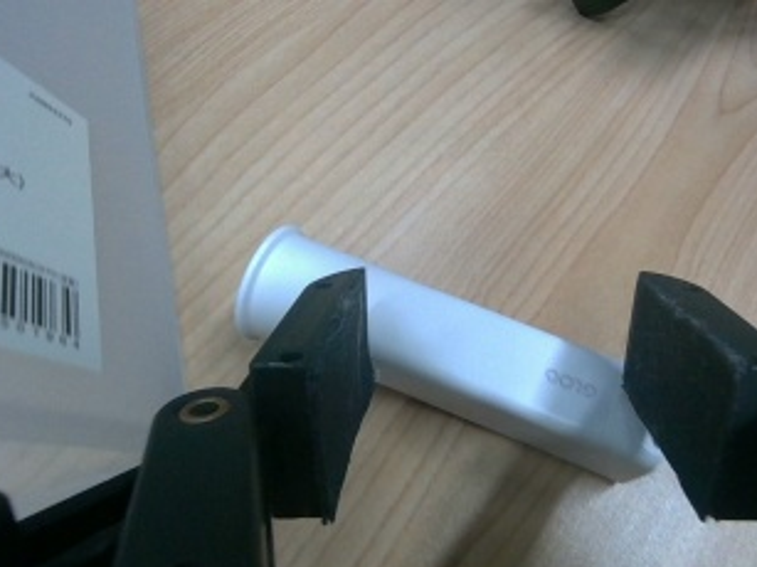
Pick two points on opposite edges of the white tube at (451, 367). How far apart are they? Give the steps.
Real size ≈ 2.3 cm
Edge pixels: (437, 405), (475, 306)
Apparent size = √((475 - 437)² + (405 - 306)²) = 106 px
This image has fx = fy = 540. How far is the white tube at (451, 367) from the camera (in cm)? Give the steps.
Distance from the camera = focal length × real size / apparent size = 540 × 2.3 / 106 = 11.7 cm
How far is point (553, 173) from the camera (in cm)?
15.6
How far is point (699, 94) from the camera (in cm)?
17.7
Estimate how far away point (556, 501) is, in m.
0.114
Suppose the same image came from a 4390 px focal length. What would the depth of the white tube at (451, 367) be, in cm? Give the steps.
Distance from the camera = focal length × real size / apparent size = 4390 × 2.3 / 106 = 95.3 cm
